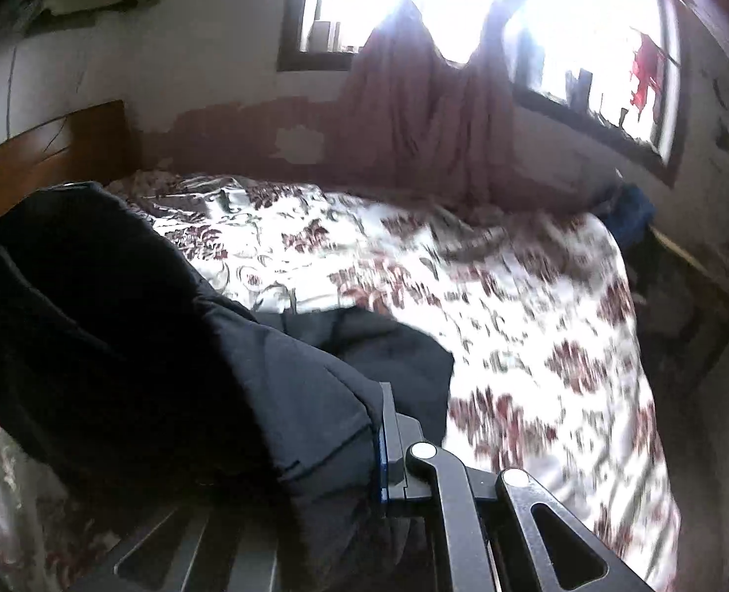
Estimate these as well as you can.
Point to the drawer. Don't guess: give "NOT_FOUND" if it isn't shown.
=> NOT_FOUND
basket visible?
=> no
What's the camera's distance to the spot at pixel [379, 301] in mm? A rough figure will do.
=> 469 millimetres
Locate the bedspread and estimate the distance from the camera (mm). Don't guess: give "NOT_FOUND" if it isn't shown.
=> [503, 328], 580 millimetres
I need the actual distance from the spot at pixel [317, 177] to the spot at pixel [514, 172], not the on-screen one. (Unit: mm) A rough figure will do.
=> 766 millimetres
